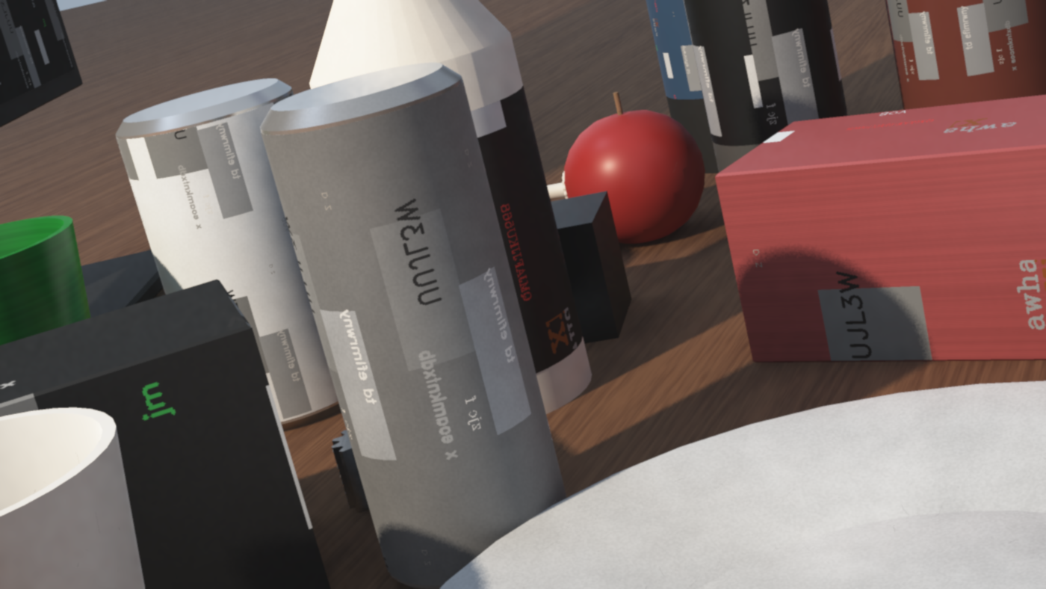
Prompt: Find the distance between the can @ (415, 312) and the camera. (in mm)
Response: 377

Prompt: Depth to the point at (555, 350), please. (in mm)
Response: 516

Prompt: ok so the point at (149, 208) and the point at (506, 456), which one is further away from the camera in this shot
Response: point at (149, 208)

Prompt: How far does the point at (231, 261) lie from the point of view of this shot in mm?
Response: 541

